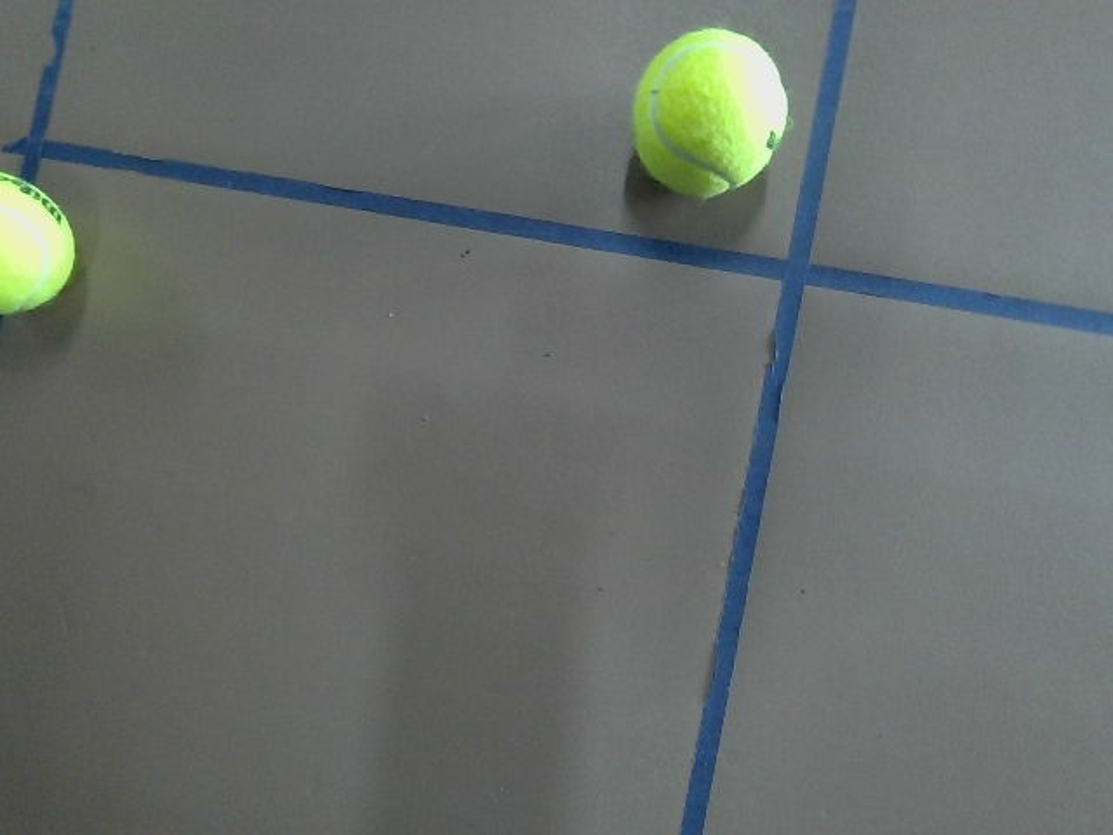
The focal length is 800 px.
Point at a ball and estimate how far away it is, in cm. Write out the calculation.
Pixel: (708, 96)
Opposite edges: (633, 113), (786, 113)
Span in the image = 786 - 633 = 153 px
True span ≈ 6.4 cm
Distance = focal length * true span / span in the image = 800 * 6.4 / 153 = 33.5 cm
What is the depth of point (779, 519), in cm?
37.8
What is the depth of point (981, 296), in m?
0.374
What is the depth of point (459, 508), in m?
0.394
